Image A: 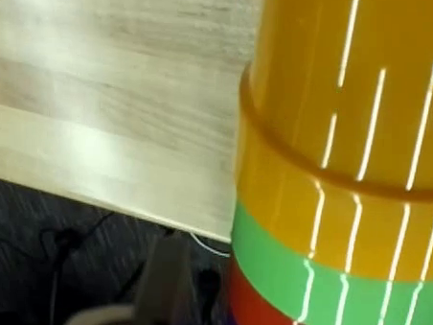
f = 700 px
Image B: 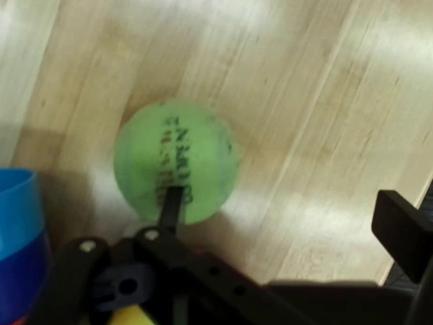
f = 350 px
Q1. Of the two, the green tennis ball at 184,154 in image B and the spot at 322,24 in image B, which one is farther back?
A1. spot at 322,24 in image B

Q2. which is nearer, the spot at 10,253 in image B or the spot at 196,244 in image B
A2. spot at 10,253 in image B

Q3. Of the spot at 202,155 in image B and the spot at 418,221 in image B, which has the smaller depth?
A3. spot at 418,221 in image B

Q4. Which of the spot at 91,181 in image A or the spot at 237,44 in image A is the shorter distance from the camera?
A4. spot at 237,44 in image A

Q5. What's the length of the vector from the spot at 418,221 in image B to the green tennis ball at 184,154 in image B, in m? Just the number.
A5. 0.101

